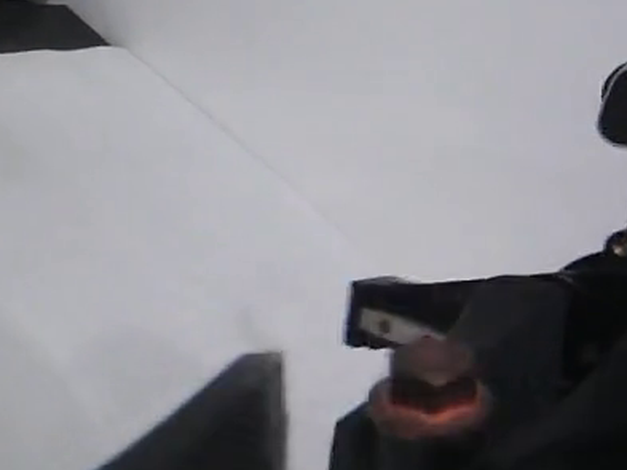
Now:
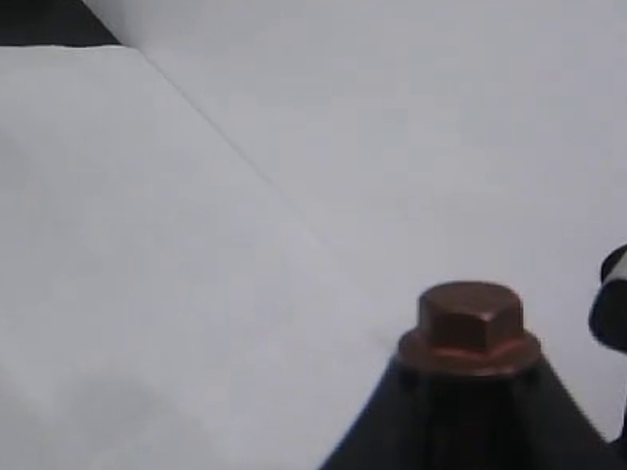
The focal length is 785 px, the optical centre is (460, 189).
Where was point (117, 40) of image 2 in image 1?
[105, 41]
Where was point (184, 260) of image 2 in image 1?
[192, 238]
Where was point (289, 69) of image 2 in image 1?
[273, 49]
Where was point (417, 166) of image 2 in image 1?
[407, 129]
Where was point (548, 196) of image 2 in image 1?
[536, 143]
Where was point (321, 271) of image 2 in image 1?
[327, 242]
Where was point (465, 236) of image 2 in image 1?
[460, 192]
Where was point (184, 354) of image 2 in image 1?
[202, 323]
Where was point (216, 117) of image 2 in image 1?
[208, 105]
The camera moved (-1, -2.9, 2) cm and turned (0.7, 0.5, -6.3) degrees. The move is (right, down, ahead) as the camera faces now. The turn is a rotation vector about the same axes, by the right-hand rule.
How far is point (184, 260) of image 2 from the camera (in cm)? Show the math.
Match in image 1: (192, 238)
Lens distortion: small
With the camera's turn undone = (192, 238) rotated by (-0.7, -0.5, 6.3) degrees = (180, 218)
Disparity in y = 218 - 260 = -42 px
Pixels from centre = 218 - 189 = 29 px
Depth = (focal length · move down - pixels from centre · move ahead) / disparity = (785 · (-2.9) - 29 · 2) / (-42) = (-2276.5 - 58) / (-42) = -2334.5 / (-42) = 55.6 cm
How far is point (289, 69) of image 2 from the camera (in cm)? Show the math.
Match in image 1: (273, 49)
Lens distortion: small
With the camera's turn undone = (273, 49) rotated by (-0.7, -0.5, 6.3) degrees = (282, 39)
Disparity in y = 39 - 69 = -30 px
Pixels from centre = 39 - 189 = -150 px
Depth = (focal length · move down - pixels from centre · move ahead) / disparity = (785 · (-2.9) - (-150) · 2) / (-30) = (-2276.5 - (-300)) / (-30) = -1976.5 / (-30) = 65.9 cm
